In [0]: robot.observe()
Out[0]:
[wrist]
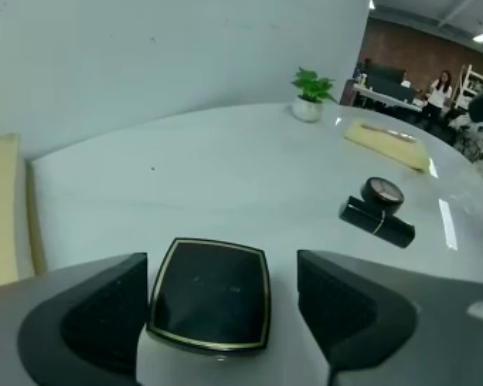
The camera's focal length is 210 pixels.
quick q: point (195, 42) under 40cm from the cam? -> yep
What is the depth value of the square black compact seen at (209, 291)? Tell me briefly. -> Roughly 12.0cm.
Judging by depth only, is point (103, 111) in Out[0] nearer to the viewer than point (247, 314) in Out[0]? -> nope
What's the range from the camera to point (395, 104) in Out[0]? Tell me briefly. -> 260.6cm.
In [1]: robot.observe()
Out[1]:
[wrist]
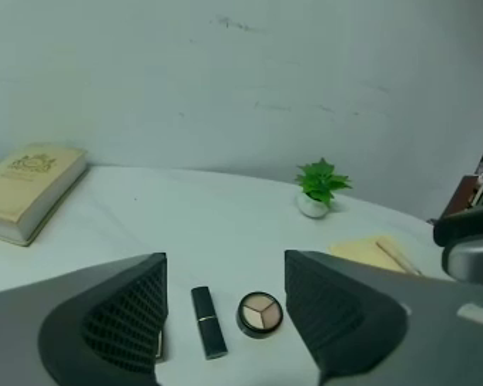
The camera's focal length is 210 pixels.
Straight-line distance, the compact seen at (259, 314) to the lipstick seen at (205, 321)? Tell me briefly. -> Looks like 5.9cm.
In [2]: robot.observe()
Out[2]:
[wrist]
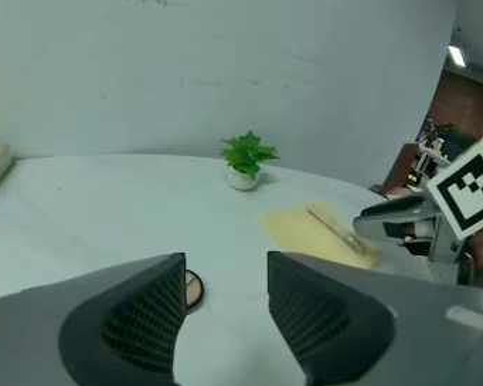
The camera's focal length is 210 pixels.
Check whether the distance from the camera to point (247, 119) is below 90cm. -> yep
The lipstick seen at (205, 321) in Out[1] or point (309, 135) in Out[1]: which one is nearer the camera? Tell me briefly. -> The lipstick seen at (205, 321) in Out[1] is nearer the lens.
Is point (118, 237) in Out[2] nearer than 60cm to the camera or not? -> yep
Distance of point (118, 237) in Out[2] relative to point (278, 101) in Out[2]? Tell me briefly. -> Just about 49.8cm.
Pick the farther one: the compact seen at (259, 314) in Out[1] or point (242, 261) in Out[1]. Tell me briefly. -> Point (242, 261) in Out[1] is the farther one.
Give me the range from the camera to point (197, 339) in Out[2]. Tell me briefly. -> That's 19.9cm.
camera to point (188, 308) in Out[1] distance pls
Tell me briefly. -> The camera is 23.0cm from point (188, 308) in Out[1].
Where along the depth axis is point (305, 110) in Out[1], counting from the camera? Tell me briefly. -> I'd say 47.1cm.
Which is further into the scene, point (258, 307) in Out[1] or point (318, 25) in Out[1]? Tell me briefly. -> Point (318, 25) in Out[1] is the more distant one.
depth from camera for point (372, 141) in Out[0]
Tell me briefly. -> It's about 38.1cm away.
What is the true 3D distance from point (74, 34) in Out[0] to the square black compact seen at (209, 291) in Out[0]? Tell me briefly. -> It's about 28.3cm.
